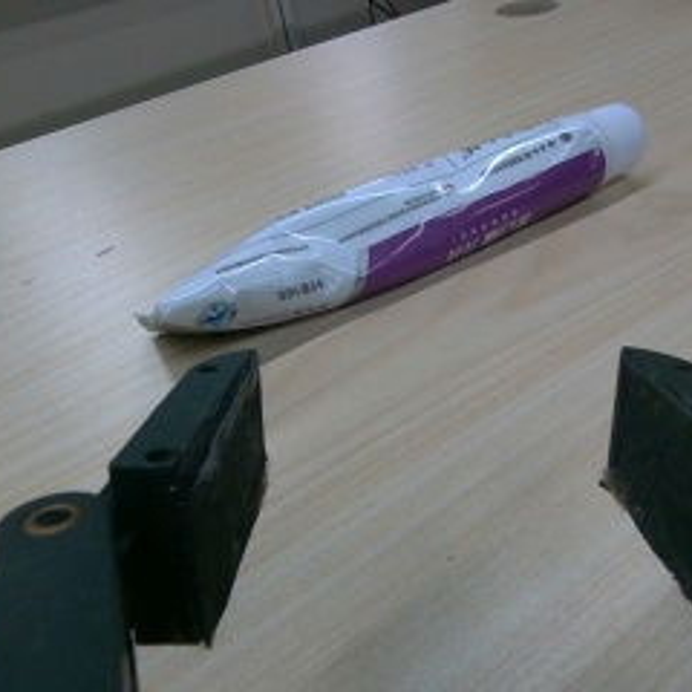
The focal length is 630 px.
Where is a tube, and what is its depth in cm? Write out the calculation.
Pixel: (413, 217)
Edges: (145, 325), (644, 135)
Apparent span = √((644 - 145)² + (325 - 135)²) = 534 px
Actual span ≈ 19.0 cm
Distance from the camera = focal length · actual span / apparent span = 630 · 19.0 / 534 = 22.4 cm
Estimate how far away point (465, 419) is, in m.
0.167
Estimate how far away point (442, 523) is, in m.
0.144
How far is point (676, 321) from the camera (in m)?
0.185
